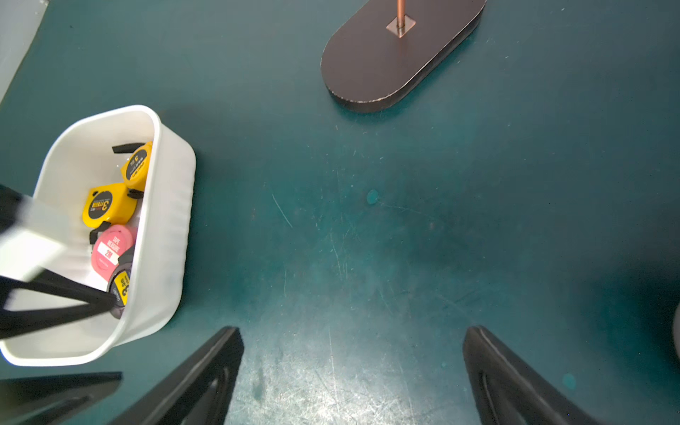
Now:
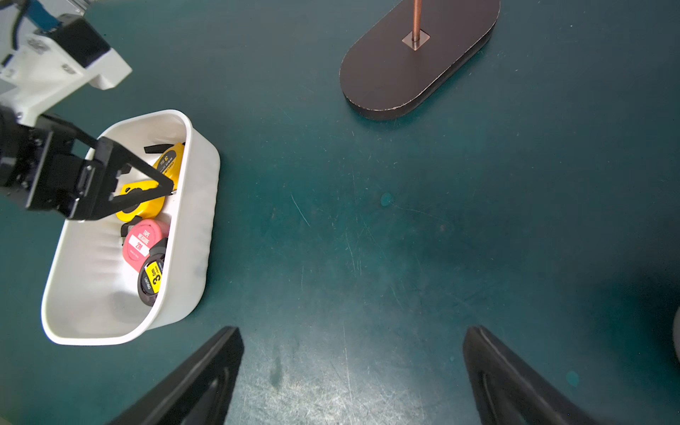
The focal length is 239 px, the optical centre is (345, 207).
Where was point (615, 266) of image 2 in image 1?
[611, 261]
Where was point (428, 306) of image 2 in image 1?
[417, 310]
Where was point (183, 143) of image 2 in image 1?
[152, 141]
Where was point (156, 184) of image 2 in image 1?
[126, 186]
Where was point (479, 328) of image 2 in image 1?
on the gripper
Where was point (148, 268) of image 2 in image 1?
[117, 278]
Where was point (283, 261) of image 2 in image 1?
[264, 266]
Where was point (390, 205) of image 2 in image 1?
[377, 203]
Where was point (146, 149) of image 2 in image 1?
[114, 148]
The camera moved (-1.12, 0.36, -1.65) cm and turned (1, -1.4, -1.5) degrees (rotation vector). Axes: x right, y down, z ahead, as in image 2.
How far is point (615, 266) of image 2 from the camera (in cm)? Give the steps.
In image 1: (611, 261)
Lens distortion: small
Corrected for the turn = (611, 261) rotated by (-1, 1.4, 1.5) degrees = (624, 274)
Disparity in x = 624 - 615 = 9 px, too small to triangulate
Depth by eye: about 21.4 cm
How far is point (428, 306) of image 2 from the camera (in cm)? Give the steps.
In image 1: (417, 310)
Lens distortion: small, but non-square pixels can throw off triangulation
Depth by eye: about 23.7 cm
